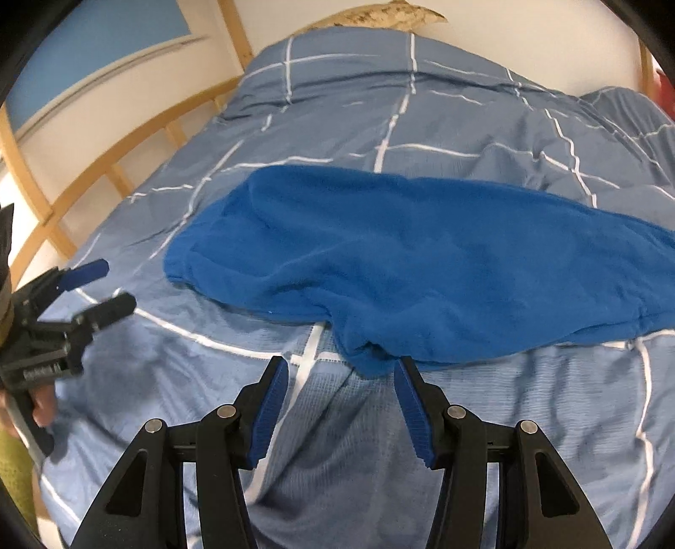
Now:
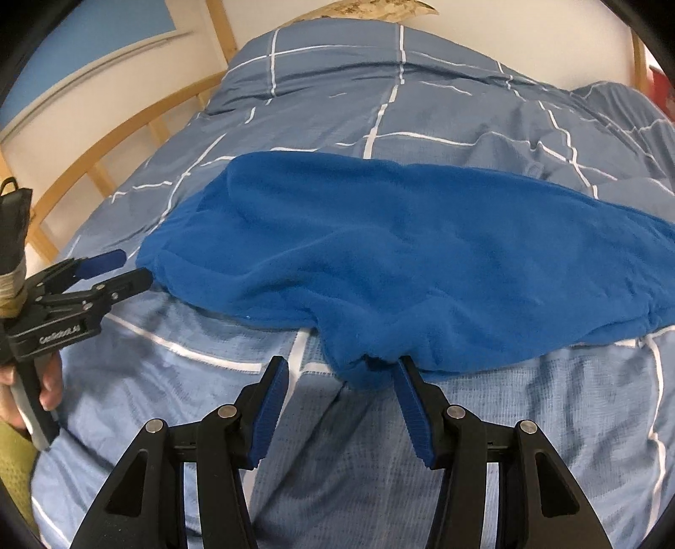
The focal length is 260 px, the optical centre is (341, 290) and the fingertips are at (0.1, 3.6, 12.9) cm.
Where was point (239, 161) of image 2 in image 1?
[260, 174]
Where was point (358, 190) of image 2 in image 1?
[369, 202]
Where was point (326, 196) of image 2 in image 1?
[340, 207]
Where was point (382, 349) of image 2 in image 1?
[385, 339]
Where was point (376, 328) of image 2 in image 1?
[380, 324]
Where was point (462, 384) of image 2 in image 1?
[453, 375]
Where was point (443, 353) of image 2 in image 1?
[437, 346]
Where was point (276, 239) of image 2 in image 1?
[293, 245]
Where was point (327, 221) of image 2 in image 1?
[339, 229]
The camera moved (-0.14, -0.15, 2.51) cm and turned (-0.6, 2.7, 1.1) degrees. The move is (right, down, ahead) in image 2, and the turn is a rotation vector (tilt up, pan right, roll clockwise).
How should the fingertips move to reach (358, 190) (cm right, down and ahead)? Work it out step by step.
Match in image 1: (369, 202)
Lens distortion: small
With the camera's turn undone = (369, 202) rotated by (0.6, -2.7, -1.1) degrees = (355, 199)
Parallax in y = 199 - 190 = 9 px, too small to triangulate
Depth by eye ≈ 19.0 cm
Right of the camera ≈ 1.4 cm
Down from the camera ≈ -7.7 cm
From the fingertips = (right, down, depth) - fingertips = (1.4, -7.7, 19.0) - (0.1, 3.6, 12.9) = (1.3, -11.3, 6.1) cm
If I closed now, would that point be between the fingertips? no
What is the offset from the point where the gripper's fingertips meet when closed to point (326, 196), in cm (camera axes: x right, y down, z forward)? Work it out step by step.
Match in image 1: (340, 207)
Lens distortion: small
With the camera's turn undone = (340, 207) rotated by (0.6, -2.7, -1.1) degrees = (326, 204)
Parallax in y = 204 - 196 = 8 px, too small to triangulate
Depth by eye ≈ 19.0 cm
Right of the camera ≈ -1.1 cm
Down from the camera ≈ -7.2 cm
From the fingertips = (right, down, depth) - fingertips = (-1.1, -7.2, 19.0) - (0.1, 3.6, 12.9) = (-1.2, -10.8, 6.1) cm
If I closed now, would that point be between the fingertips? no
